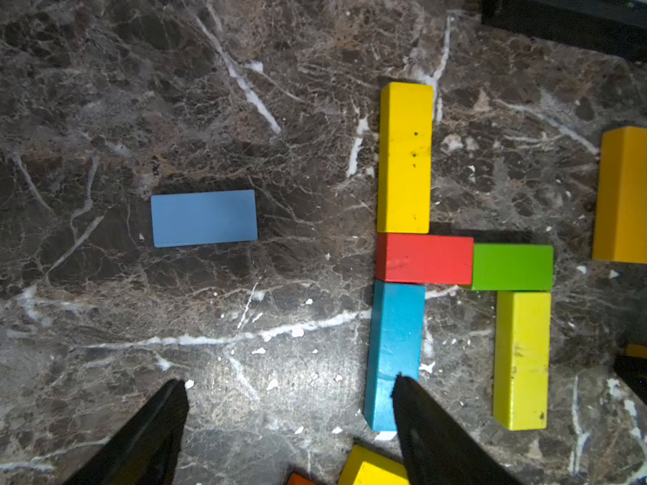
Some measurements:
**Estimate the gripper-frame move that brings the fingertips to the yellow bar seen at 407,100.
1: right 7.7 centimeters, then down 8.2 centimeters, then forward 12.9 centimeters
2: left 7.7 centimeters, then down 8.2 centimeters, then forward 12.9 centimeters
3: right 7.7 centimeters, then up 8.2 centimeters, then forward 12.9 centimeters
4: left 7.7 centimeters, then up 8.2 centimeters, then forward 12.9 centimeters**
3

**How far past the fingertips, in the pointing direction, is the short blue block seen at 207,218?
1: 28.4 centimeters
2: 8.7 centimeters
3: 15.7 centimeters**
2

**Gripper-to-short blue block seen at 207,218 alignment offset, please.
1: left 4.7 centimeters, then up 2.4 centimeters
2: right 4.7 centimeters, then up 2.4 centimeters
3: right 4.7 centimeters, then down 2.4 centimeters
4: left 4.7 centimeters, then down 2.4 centimeters**
1

